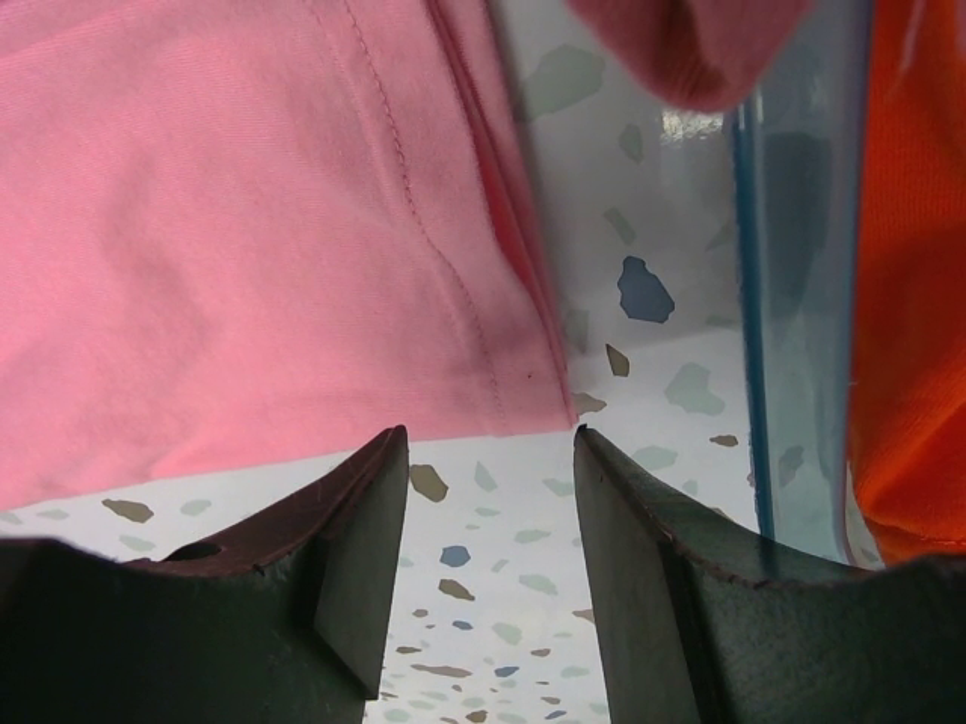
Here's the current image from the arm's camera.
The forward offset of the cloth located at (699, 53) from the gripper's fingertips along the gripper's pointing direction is 3.9 cm.
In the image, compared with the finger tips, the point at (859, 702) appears lower.
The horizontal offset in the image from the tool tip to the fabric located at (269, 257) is 5.7 cm left.
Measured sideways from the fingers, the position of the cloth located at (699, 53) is 4.1 cm right.
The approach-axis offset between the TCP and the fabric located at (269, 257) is 3.9 cm.
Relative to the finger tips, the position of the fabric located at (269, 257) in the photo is higher.
